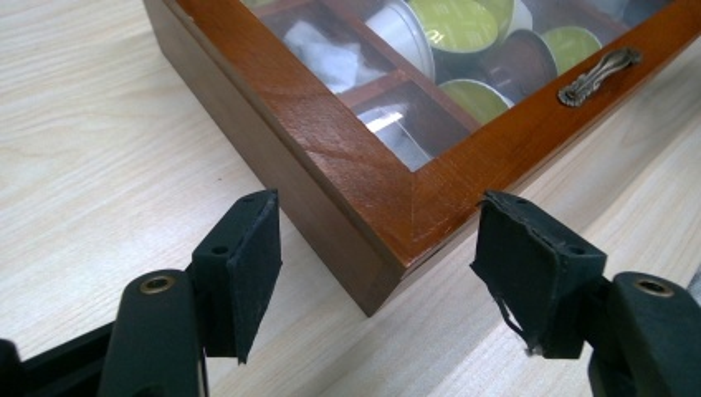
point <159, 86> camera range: 20 cm
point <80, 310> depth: 14 cm
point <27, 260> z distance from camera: 14 cm
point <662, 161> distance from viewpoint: 22 cm
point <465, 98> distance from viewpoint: 15 cm
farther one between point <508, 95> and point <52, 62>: Point <52, 62>
